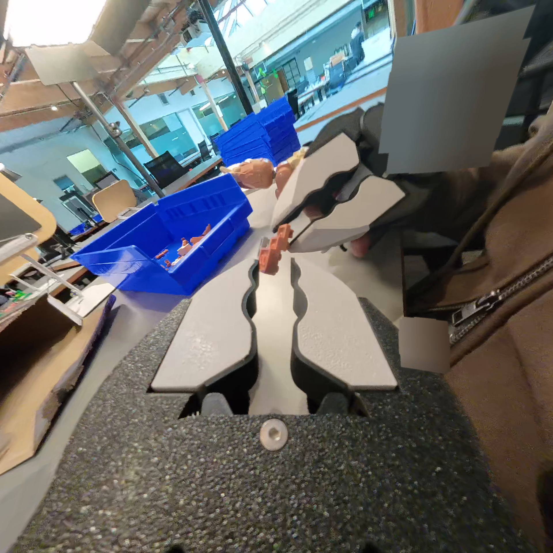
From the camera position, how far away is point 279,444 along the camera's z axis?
0.051 m

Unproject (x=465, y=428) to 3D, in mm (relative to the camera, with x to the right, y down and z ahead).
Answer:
(44, 35, 54)

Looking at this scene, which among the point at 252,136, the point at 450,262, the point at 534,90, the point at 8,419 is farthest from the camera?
the point at 252,136

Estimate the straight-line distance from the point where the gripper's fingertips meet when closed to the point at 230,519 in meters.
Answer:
0.117

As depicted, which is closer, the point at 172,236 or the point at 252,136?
the point at 172,236

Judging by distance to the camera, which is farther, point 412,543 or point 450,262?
point 450,262

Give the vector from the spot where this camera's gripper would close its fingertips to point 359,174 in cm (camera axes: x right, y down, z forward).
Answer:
(6.9, -7.4, 4.5)

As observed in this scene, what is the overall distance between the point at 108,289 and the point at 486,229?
2.079 feet

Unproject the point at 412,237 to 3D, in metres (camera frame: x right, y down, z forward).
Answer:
(0.157, -0.045, 0.269)

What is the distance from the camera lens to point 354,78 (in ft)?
13.567

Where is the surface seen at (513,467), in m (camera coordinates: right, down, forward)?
(0.110, 0.088, 0.107)

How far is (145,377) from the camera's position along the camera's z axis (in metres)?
0.065

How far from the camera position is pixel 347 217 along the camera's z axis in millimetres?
155

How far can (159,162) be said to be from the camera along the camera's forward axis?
10.092 feet

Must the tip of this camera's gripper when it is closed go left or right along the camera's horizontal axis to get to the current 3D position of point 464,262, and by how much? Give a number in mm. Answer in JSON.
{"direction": "right", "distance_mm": 167}

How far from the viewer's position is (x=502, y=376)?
4.82 inches

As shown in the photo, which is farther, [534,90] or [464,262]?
[534,90]

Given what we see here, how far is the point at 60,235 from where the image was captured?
258.2 cm

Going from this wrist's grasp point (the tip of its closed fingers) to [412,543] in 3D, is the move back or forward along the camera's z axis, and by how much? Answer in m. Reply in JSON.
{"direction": "back", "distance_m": 0.107}

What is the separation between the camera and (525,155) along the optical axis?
0.506 feet

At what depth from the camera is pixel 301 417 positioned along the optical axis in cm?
5.3

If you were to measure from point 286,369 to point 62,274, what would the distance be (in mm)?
2068

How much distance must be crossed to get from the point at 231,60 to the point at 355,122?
1.597 metres

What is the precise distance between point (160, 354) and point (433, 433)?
7.5 centimetres

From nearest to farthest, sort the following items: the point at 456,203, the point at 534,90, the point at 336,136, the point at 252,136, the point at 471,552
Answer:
the point at 471,552
the point at 336,136
the point at 456,203
the point at 534,90
the point at 252,136

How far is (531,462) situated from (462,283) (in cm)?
11.7

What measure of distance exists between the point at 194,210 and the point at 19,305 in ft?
5.507
